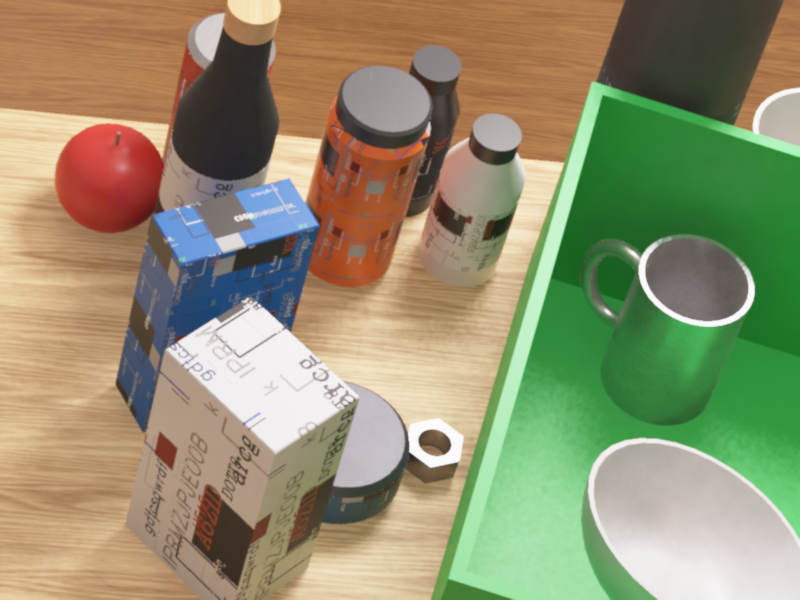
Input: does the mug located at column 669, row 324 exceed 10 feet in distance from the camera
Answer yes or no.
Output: No.
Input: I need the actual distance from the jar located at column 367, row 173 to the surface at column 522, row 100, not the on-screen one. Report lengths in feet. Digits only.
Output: 4.0
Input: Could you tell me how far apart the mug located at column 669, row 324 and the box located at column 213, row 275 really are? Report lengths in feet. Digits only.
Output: 0.9
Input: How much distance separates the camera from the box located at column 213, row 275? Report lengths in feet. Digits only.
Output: 6.3
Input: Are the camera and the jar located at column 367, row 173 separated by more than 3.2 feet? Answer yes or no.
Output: Yes.
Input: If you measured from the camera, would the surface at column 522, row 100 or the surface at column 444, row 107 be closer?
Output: surface at column 444, row 107
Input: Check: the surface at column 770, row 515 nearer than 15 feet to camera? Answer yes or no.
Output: Yes.
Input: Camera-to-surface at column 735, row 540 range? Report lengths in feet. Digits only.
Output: 6.3
